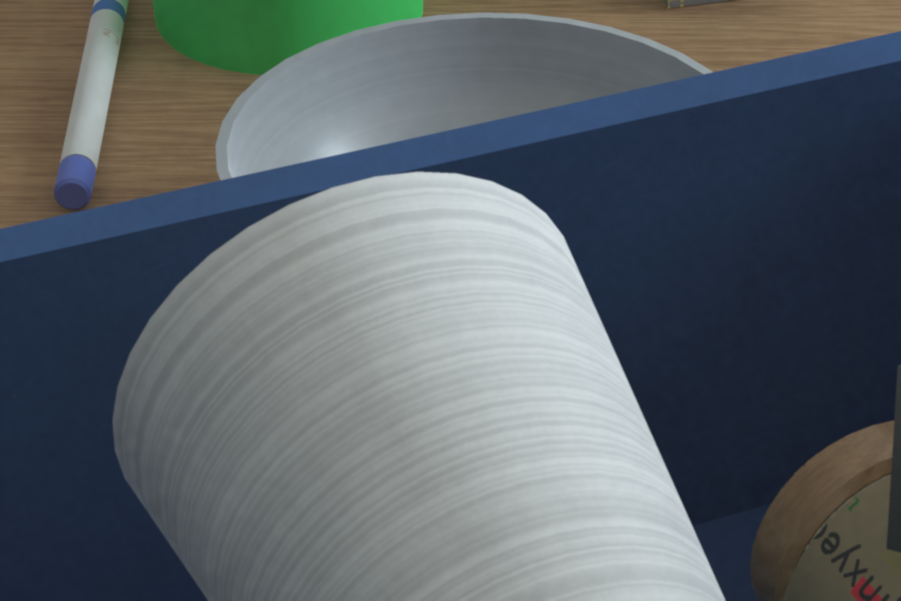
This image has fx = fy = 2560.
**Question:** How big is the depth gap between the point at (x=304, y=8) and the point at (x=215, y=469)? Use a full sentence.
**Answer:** In this image, the point at (x=304, y=8) is behind the point at (x=215, y=469) by roughly 36.4cm.

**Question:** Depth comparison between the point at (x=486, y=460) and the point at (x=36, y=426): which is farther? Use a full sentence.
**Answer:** For the point at (x=486, y=460) versus the point at (x=36, y=426), the deeper object is the point at (x=36, y=426).

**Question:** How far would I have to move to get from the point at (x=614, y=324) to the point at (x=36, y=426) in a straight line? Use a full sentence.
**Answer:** The direct distance between the point at (x=614, y=324) and the point at (x=36, y=426) works out to 13.1cm.

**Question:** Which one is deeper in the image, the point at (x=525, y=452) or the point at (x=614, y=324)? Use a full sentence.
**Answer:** Between the point at (x=525, y=452) and the point at (x=614, y=324), the one that lies farther from the camera is the point at (x=614, y=324).

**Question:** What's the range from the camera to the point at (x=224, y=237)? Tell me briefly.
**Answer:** Measured from the camera, the point at (x=224, y=237) is 51.5cm away.

